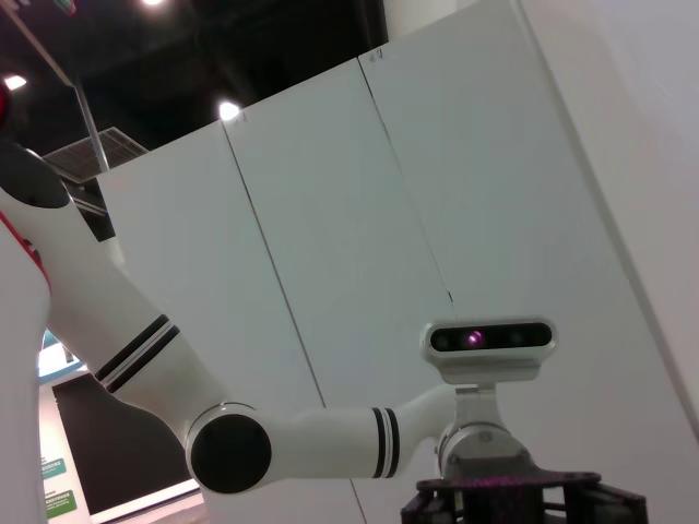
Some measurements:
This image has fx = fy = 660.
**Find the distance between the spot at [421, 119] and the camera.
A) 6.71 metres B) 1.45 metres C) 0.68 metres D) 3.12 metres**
B

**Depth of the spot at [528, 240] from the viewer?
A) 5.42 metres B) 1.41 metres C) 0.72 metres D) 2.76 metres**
B

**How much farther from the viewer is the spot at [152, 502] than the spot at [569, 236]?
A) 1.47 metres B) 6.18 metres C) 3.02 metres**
C

